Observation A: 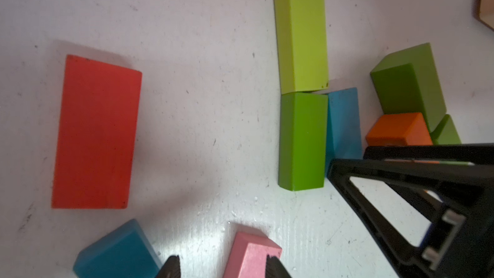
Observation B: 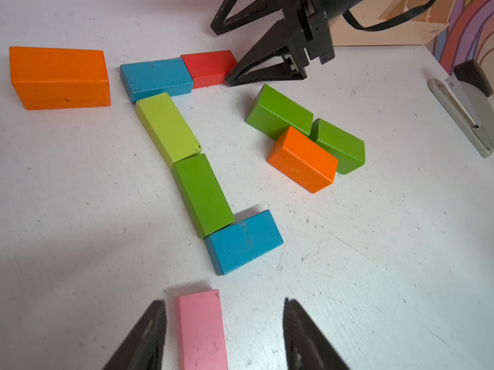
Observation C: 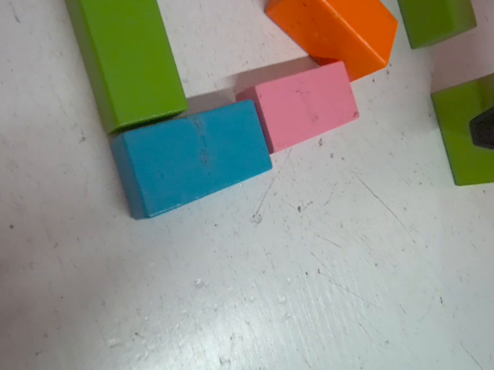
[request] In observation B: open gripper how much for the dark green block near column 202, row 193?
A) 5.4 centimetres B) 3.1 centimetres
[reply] B) 3.1 centimetres
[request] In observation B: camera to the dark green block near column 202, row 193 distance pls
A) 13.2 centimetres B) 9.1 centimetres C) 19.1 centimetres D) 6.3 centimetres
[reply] C) 19.1 centimetres
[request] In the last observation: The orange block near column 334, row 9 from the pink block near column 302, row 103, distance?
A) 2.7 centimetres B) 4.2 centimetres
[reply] B) 4.2 centimetres
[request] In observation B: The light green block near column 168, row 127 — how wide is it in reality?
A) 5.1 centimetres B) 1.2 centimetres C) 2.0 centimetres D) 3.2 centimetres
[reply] D) 3.2 centimetres
